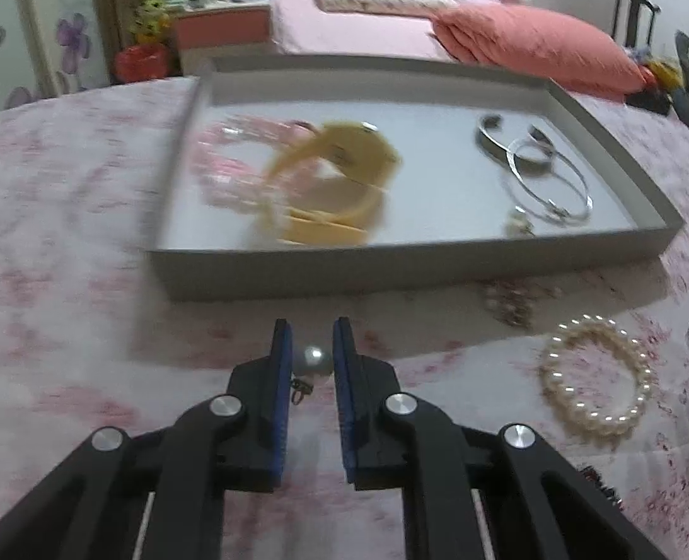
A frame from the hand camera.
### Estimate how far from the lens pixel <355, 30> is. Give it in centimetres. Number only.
122.1

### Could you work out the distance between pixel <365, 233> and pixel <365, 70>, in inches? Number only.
7.0

